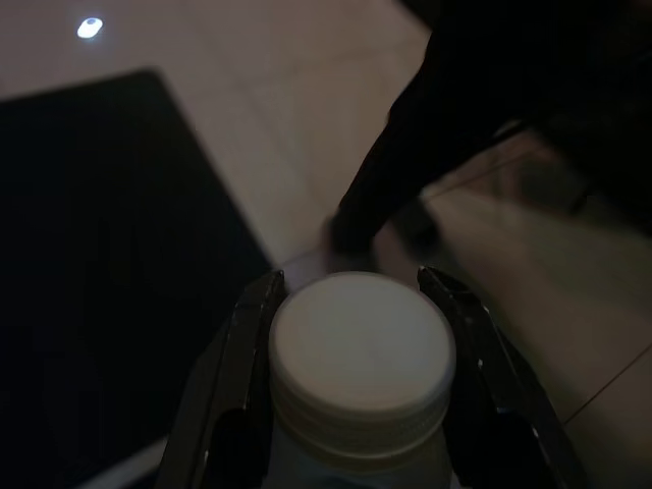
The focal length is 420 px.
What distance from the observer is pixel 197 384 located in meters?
0.069

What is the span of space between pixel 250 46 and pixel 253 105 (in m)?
0.205

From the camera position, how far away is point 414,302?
7.9 cm

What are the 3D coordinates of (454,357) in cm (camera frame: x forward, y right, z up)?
(7.2, 2.2, -2.0)

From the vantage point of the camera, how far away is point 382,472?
6.6 cm

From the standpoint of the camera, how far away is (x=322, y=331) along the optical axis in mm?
74

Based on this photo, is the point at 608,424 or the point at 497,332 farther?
the point at 608,424

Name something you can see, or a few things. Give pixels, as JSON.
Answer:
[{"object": "clear water bottle", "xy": [362, 357]}]

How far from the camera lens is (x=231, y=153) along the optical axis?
0.808m

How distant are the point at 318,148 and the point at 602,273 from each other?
2.091ft

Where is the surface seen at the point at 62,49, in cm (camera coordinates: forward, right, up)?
(83.9, -54.2, 39.4)

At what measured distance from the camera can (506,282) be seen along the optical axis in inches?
31.89

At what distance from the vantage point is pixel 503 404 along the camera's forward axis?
0.208 feet

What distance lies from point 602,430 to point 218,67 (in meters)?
1.052

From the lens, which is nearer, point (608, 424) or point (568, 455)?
point (568, 455)

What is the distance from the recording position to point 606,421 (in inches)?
29.87

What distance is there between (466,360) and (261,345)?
3.6 cm
